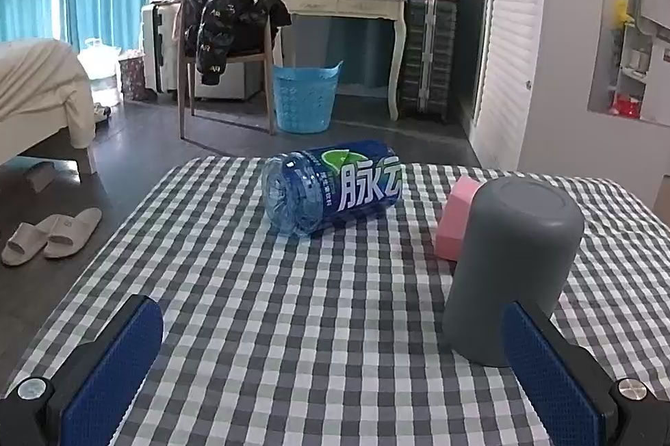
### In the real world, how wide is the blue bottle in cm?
6.2 cm

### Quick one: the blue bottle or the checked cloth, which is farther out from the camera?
the blue bottle

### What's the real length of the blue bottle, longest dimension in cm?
12.2 cm

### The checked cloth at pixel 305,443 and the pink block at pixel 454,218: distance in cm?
19.4 cm

